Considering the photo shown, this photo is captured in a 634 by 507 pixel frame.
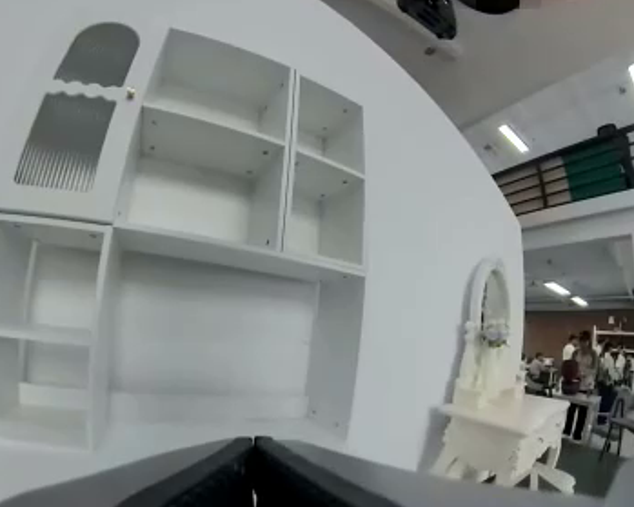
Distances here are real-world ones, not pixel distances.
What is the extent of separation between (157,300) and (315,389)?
2.060ft

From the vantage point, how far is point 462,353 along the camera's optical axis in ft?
4.766

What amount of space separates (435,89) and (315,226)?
5.118 m

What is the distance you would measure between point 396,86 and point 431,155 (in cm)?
45.8

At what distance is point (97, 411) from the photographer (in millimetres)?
404

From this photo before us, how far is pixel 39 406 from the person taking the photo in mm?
420

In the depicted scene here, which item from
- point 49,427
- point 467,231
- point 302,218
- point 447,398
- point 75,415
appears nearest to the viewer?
point 49,427

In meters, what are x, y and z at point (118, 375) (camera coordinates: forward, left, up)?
(0.622, 0.584, -0.354)

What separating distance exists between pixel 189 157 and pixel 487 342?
1600mm

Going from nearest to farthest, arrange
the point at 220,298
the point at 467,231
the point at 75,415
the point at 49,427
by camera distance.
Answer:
1. the point at 49,427
2. the point at 75,415
3. the point at 220,298
4. the point at 467,231

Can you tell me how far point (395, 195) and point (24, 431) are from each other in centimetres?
155.3

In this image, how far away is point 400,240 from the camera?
4.166 ft

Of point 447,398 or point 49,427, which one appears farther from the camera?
point 447,398

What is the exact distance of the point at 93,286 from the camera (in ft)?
2.103

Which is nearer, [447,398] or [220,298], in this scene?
[220,298]

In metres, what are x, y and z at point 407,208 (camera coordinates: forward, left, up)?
(1.345, -0.433, 0.220)

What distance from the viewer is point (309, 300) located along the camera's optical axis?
1.023 m

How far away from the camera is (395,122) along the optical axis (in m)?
1.459

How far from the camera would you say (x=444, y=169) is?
1.630 meters

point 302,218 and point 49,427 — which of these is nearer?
point 49,427

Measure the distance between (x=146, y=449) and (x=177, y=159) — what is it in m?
0.841

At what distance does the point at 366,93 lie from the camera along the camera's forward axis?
139.4cm

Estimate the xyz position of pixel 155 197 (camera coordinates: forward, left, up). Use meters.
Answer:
(0.761, 0.489, 0.194)
